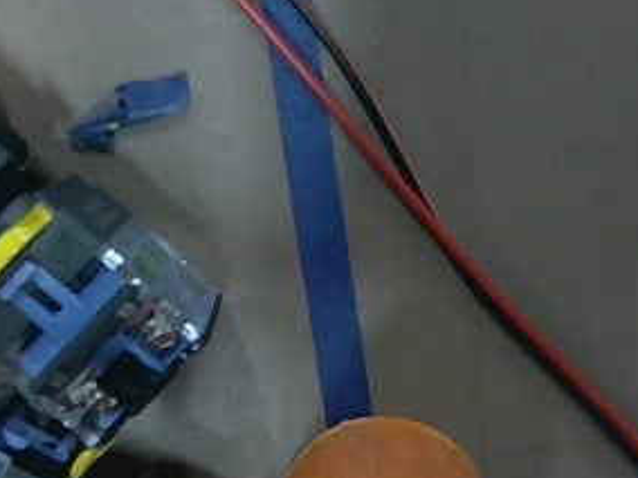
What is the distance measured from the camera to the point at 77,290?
0.177 m

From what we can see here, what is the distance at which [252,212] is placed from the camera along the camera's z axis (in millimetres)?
211

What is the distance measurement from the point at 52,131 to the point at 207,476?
80 mm

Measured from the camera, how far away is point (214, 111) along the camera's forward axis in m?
0.207

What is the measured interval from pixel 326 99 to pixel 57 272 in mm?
65

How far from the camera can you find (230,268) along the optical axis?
213 mm

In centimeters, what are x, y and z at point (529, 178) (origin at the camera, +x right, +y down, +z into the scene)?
(4.2, -1.2, 21.1)

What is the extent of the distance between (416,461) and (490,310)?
0.120 feet

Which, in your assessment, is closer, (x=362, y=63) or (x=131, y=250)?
(x=131, y=250)

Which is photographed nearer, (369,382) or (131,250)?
(131,250)

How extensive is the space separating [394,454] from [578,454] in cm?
4.8

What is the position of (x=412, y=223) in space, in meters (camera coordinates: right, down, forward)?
(0.019, -0.003, 0.212)

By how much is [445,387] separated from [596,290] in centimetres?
3.7

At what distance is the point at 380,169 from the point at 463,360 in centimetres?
4.4

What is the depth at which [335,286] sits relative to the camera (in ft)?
0.703

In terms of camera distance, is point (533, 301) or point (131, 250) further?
point (533, 301)

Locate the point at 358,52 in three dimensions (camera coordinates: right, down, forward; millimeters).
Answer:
(8, -37, 206)

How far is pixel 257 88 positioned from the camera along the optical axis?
20.7 centimetres

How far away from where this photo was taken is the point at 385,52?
0.675 feet

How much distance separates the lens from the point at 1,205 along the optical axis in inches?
7.06

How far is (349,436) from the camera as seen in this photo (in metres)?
0.210
